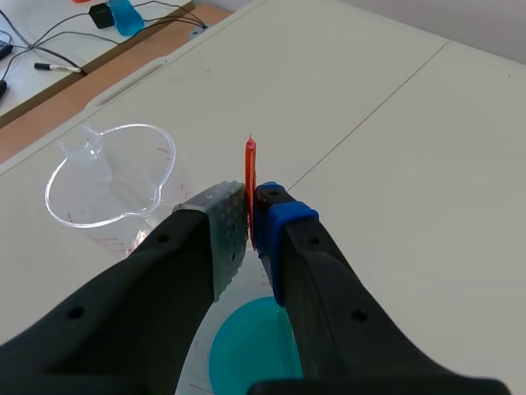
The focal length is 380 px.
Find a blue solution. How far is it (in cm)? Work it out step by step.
Location: (128, 20)
Edge pixels: (115, 21), (134, 8)
Span in the image = sqrt((134 - 115)^2 + (21 - 8)^2) = 23 px
Real span ≈ 5.7 cm
Distance from the camera = focal length * real span / span in the image = 380 * 5.7 / 23 = 94.2 cm
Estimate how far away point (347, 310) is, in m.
0.067
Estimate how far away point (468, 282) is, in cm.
27.6
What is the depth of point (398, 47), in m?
0.432
